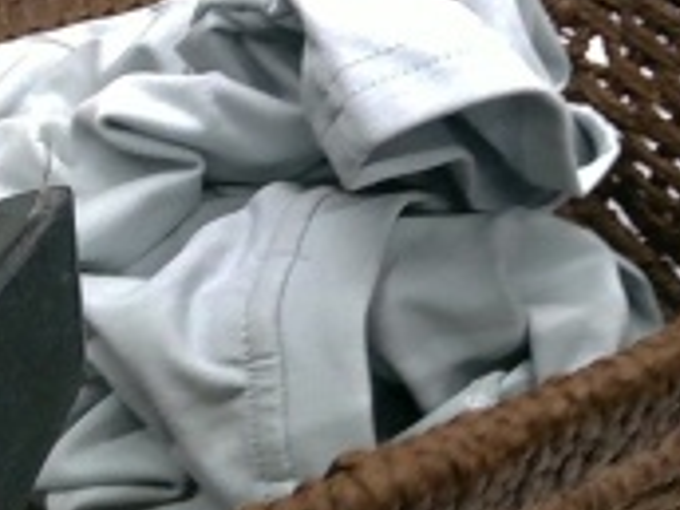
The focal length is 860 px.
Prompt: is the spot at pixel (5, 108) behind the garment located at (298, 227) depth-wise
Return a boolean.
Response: True

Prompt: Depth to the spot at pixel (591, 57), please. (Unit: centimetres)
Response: 27.5 cm

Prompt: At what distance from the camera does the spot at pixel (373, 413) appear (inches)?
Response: 7.5 in

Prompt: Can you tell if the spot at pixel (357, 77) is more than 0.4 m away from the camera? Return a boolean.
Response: False

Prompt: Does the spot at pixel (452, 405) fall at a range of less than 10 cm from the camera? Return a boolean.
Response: False

